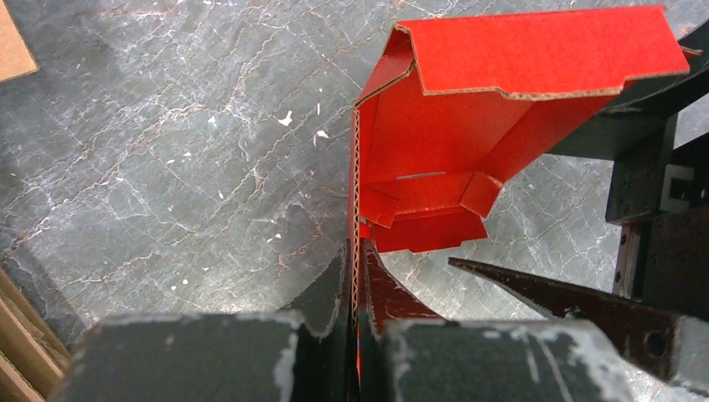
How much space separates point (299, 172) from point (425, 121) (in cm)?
9.6

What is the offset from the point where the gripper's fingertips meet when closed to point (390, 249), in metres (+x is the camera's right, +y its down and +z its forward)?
(0.022, 0.013, 0.090)

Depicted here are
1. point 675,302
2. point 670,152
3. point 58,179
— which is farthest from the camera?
point 58,179

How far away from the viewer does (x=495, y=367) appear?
0.101 ft

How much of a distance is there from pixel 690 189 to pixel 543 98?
11.0 centimetres

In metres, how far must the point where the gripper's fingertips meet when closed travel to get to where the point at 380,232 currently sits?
0.093

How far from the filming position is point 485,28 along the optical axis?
10.0 cm

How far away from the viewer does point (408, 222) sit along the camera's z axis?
0.245 m

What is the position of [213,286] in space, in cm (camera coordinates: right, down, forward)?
(-8.9, 5.1, 21.9)

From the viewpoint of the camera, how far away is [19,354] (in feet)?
0.558

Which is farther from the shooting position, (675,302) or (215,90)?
(215,90)

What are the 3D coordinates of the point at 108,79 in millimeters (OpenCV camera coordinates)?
(-153, -74, 217)

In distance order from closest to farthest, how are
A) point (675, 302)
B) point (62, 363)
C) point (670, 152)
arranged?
point (675, 302) → point (670, 152) → point (62, 363)

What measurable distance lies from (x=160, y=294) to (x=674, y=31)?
449 millimetres

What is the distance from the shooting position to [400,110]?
162 millimetres

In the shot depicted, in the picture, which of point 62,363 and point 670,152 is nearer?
point 670,152

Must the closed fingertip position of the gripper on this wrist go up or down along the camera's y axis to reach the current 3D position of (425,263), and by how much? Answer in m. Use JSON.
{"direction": "down", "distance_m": 0.023}

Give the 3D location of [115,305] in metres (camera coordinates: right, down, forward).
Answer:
(-0.141, 0.060, 0.207)

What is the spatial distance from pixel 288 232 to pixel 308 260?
0.022 m

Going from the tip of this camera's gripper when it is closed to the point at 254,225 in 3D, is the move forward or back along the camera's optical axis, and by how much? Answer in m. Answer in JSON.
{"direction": "forward", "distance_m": 0.077}

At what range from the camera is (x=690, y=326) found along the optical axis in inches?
4.20

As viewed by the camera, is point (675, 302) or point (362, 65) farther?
point (362, 65)

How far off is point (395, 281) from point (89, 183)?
0.671 ft

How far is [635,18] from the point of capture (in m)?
0.101

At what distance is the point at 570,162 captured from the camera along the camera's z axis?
27.6cm

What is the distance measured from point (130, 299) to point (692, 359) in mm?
254

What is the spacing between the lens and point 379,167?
0.223m
